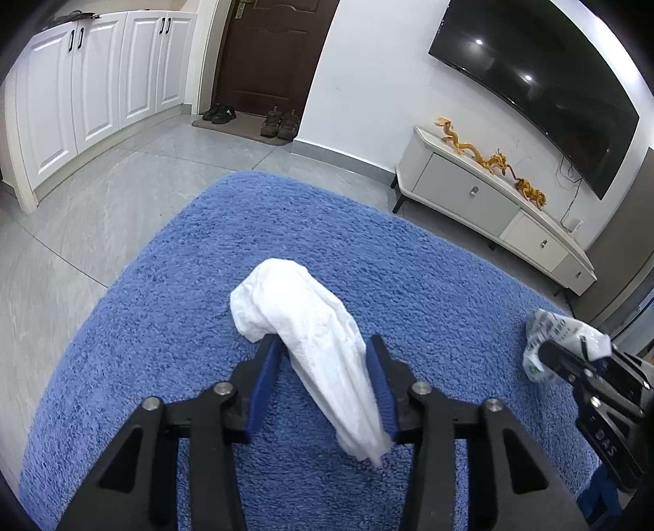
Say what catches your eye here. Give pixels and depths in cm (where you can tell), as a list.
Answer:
- crumpled white tissue [307,327]: 10.8 cm
- wrapper [560,339]
- blue rug [184,286]: 13.2 cm

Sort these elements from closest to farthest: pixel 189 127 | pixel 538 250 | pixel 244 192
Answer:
pixel 244 192, pixel 538 250, pixel 189 127

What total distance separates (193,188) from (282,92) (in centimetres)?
121.4

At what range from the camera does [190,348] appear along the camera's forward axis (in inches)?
4.38

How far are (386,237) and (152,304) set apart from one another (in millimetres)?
182

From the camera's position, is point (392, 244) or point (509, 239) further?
point (509, 239)

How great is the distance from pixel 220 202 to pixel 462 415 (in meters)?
0.207

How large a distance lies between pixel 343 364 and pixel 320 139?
143.1 cm

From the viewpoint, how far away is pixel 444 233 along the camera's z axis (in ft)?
4.045

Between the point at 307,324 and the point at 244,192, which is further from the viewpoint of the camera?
the point at 244,192

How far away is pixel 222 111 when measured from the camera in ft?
4.756

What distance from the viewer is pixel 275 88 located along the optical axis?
1520mm

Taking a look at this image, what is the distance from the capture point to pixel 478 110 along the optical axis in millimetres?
913

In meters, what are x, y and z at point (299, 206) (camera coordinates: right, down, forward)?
(-0.020, -0.058, 0.207)

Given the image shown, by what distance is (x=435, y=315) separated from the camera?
16.8cm

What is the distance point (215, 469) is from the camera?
42 millimetres

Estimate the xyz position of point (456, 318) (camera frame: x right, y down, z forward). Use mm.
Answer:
(102, 34, 172)

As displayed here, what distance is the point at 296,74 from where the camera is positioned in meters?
1.411
